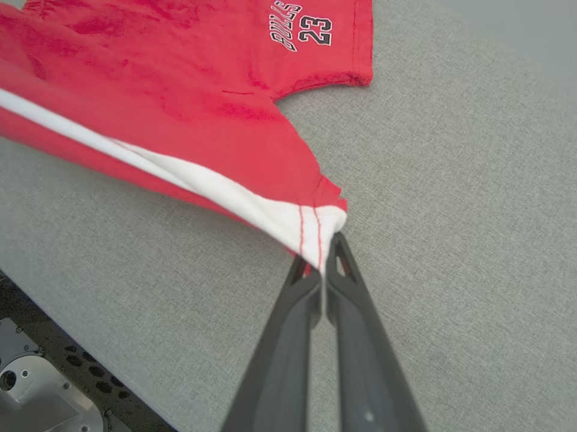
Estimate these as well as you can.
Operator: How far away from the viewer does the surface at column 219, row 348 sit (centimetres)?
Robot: about 23.1 cm
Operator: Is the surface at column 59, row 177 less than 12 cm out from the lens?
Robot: no
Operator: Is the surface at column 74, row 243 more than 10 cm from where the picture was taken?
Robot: yes
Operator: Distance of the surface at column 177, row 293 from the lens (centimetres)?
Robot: about 24.0 cm
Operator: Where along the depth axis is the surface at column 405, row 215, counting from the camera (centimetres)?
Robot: about 24.2 cm
